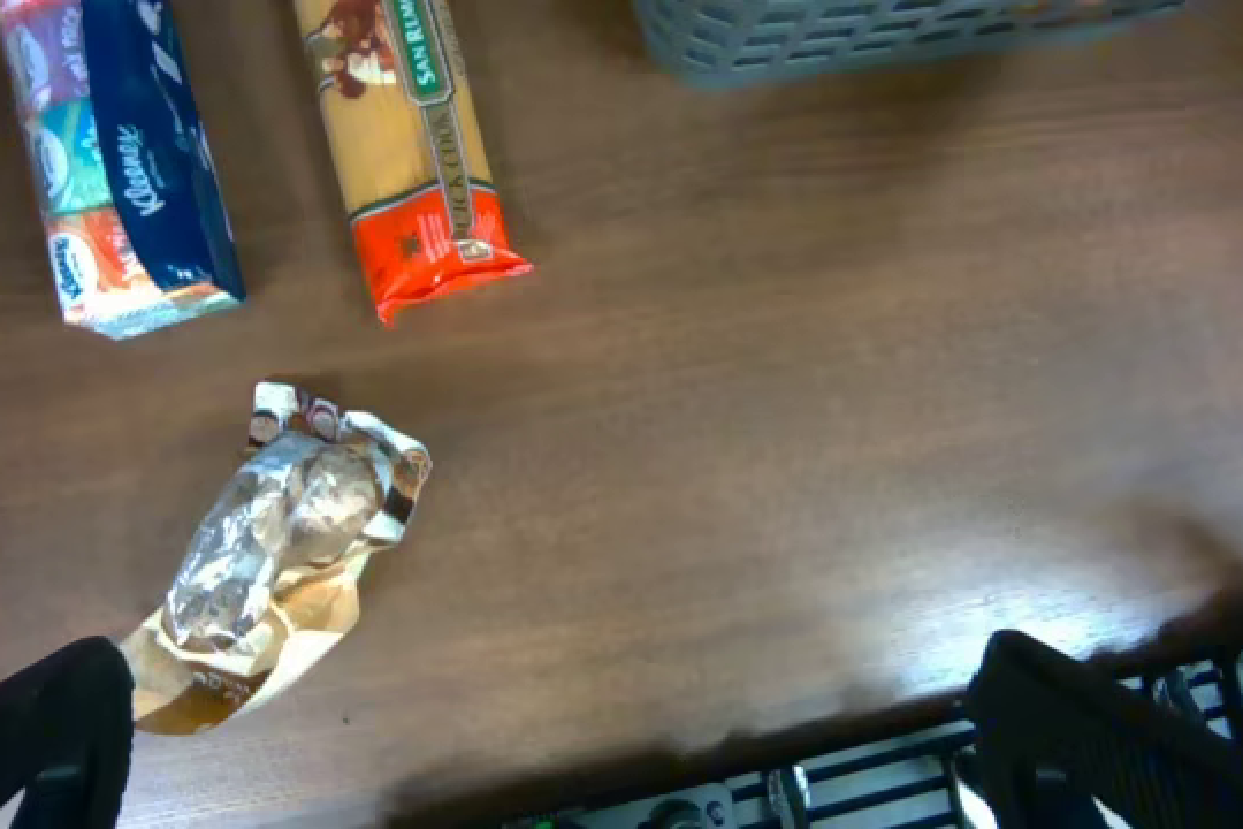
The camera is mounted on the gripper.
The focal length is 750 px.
Question: width check, the wrapper seen at (316,503) vs 60 mm: is it wider
(A) Yes
(B) No
Answer: (A) Yes

Question: Could you tell me how long the wrapper seen at (316,503) is in the real world?
(A) 180 mm
(B) 98 mm
(C) 329 mm
Answer: (A) 180 mm

Question: camera to the wrapper seen at (316,503) distance pls
(A) 362 mm
(B) 95 mm
(C) 232 mm
(D) 149 mm
Answer: (A) 362 mm

